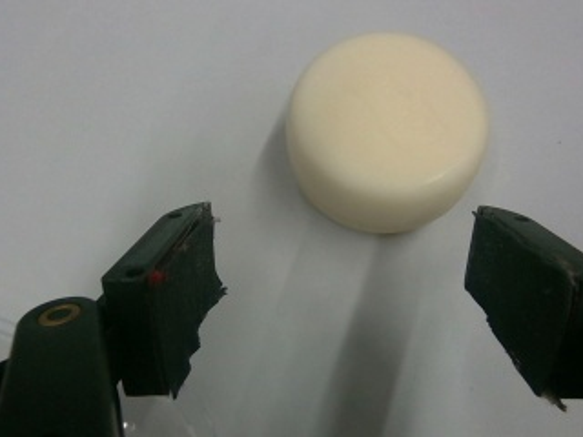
Prompt: distance point 228,283 and the soap bar at pixel 387,128
Reply in plain English.
Response: My estimate is 8 cm.

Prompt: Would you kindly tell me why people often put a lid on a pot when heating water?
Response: A lid keeps heat in, so the water boils sooner.

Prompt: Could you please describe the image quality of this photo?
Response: Slightly soft and grainy

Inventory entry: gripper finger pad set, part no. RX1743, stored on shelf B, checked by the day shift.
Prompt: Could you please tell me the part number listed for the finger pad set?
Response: The part number listed is RX1743.

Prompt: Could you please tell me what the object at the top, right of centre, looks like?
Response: A smooth, round, cream-coloured block

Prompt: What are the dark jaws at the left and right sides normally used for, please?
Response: They are normally used for gripping and holding objects.

